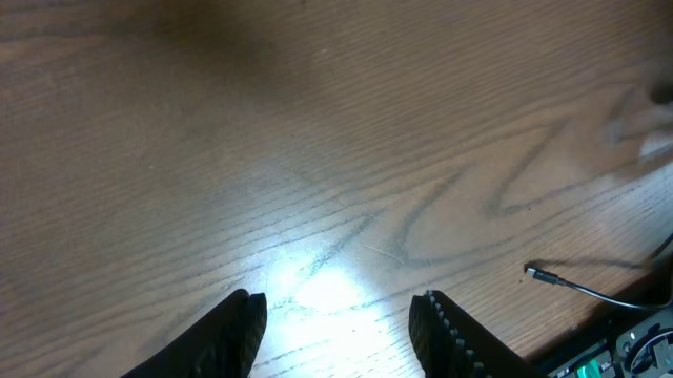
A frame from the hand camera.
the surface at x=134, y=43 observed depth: 22 cm
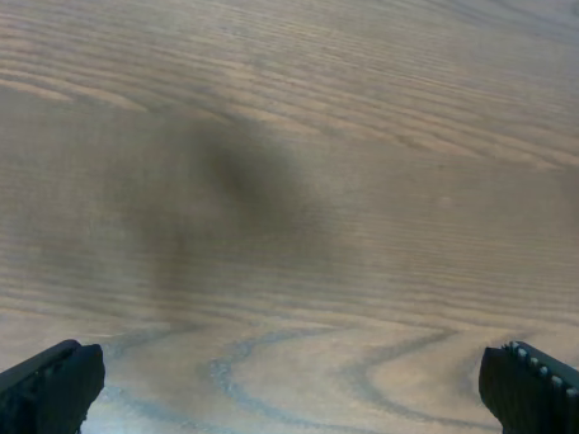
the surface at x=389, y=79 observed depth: 44 cm
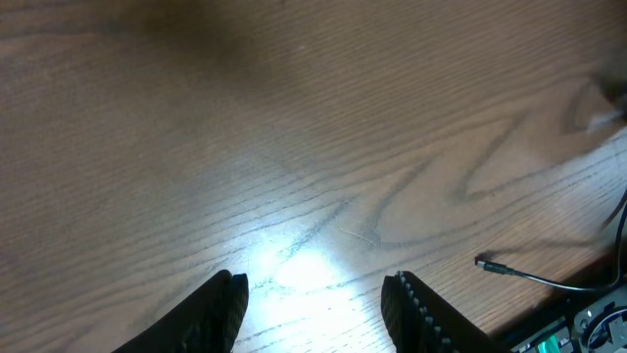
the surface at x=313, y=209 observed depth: 26 cm
